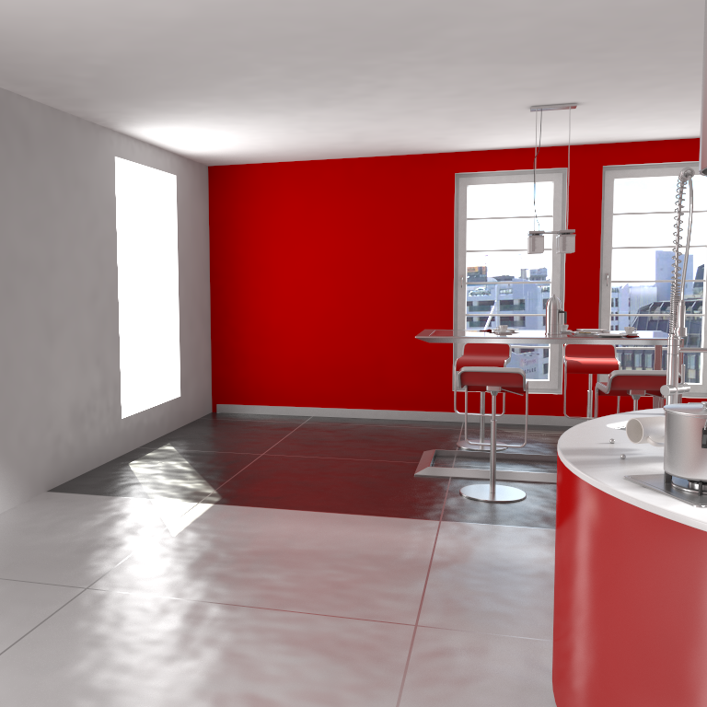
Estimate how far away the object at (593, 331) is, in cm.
602.0
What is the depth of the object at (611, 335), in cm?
550.9
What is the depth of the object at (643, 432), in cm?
249.8
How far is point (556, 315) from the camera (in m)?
5.767
